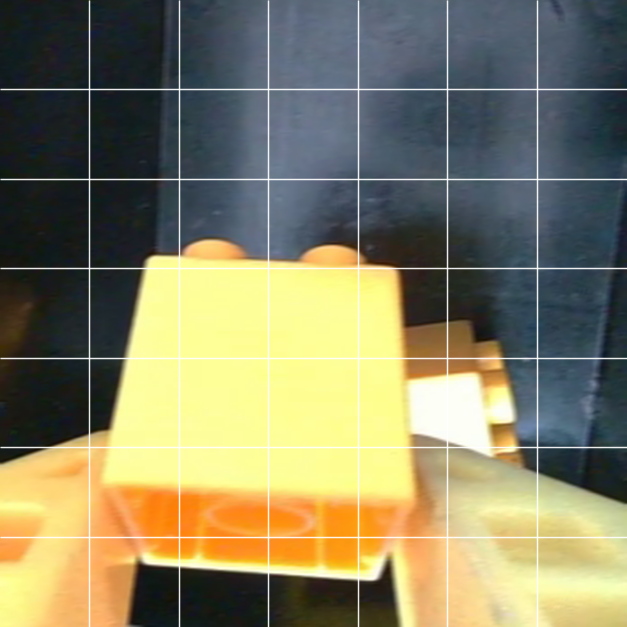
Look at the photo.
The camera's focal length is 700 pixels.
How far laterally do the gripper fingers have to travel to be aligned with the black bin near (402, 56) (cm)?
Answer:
right 2.8 centimeters
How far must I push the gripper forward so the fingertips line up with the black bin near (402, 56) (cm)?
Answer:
7.5 centimeters
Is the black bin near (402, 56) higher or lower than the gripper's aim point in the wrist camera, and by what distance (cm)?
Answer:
up 3.7 centimeters
